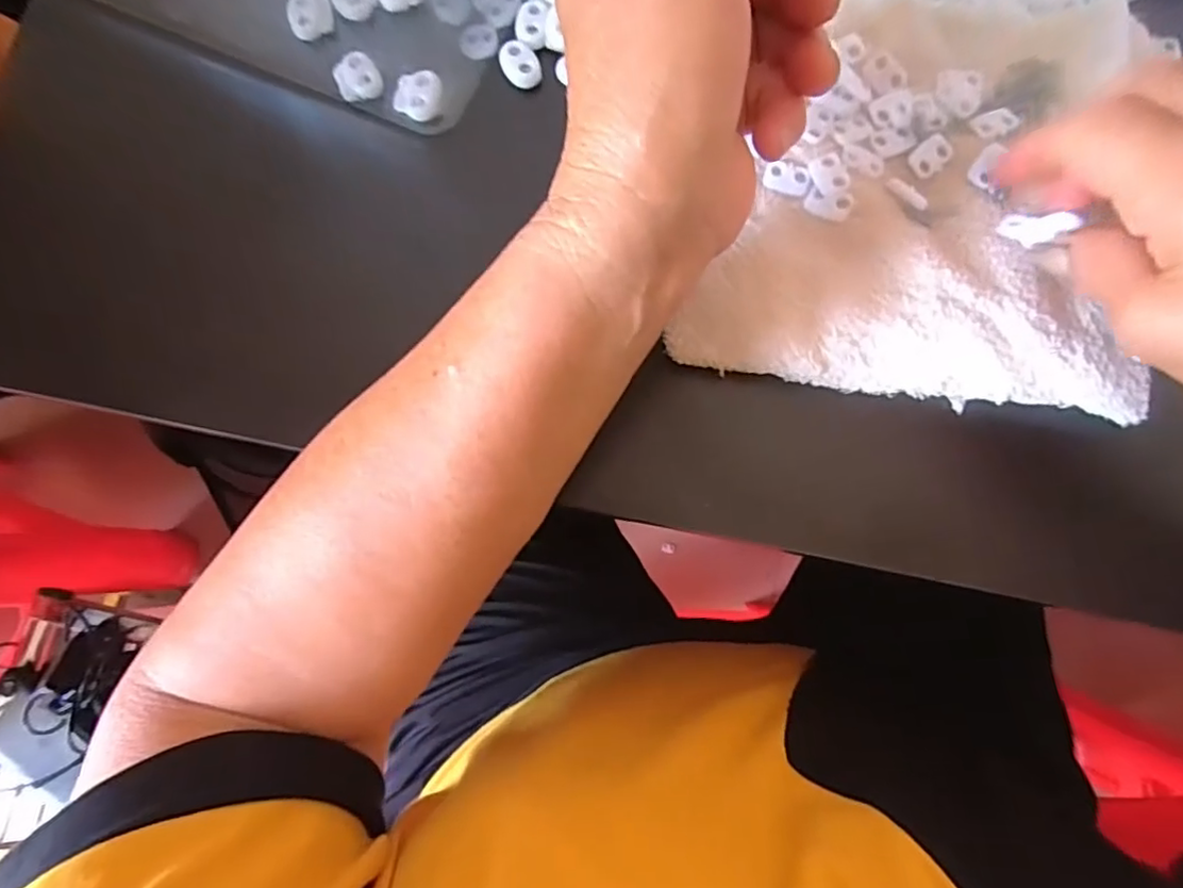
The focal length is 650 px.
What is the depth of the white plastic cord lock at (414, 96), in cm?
28.7
